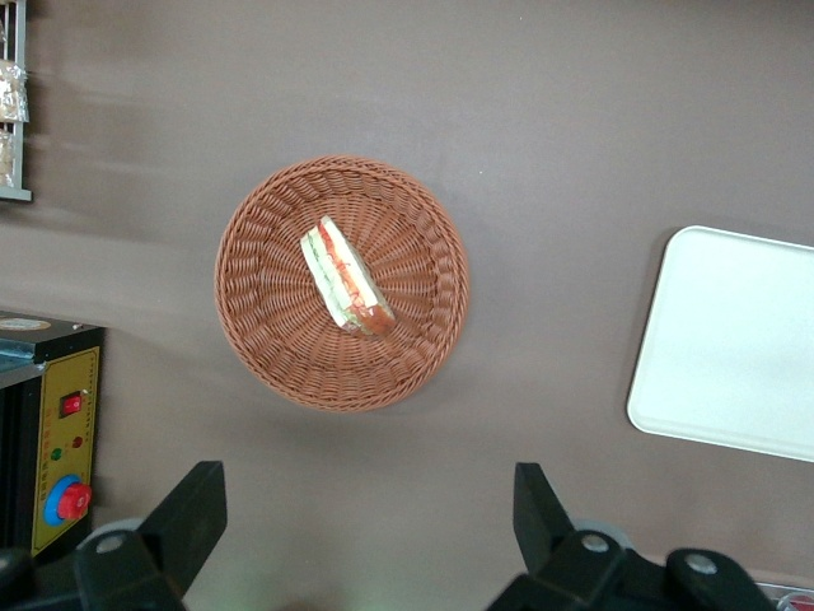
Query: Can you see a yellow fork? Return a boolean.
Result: False
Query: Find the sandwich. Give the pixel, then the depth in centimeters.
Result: (342, 280), 51.2 centimetres
